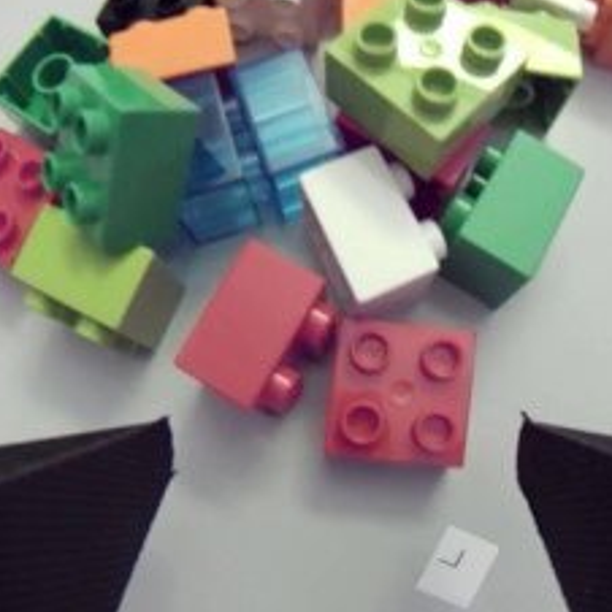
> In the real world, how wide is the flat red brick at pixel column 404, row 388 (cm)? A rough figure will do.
3 cm
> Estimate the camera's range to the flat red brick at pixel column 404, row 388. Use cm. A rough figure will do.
13 cm
